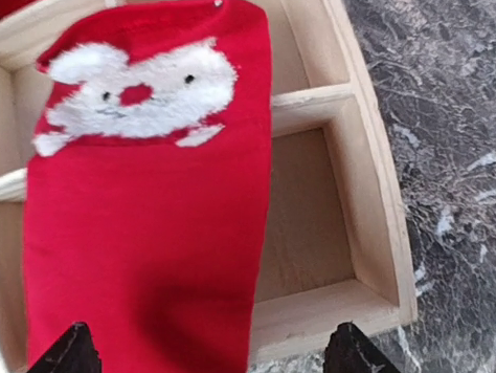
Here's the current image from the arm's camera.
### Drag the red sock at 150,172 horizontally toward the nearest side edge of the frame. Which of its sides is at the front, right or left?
Left

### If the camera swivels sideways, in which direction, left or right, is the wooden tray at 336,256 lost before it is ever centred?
Left

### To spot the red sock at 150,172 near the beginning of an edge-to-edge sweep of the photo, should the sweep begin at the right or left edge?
Left

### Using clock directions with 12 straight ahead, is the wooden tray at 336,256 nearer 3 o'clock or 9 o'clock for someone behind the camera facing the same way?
3 o'clock

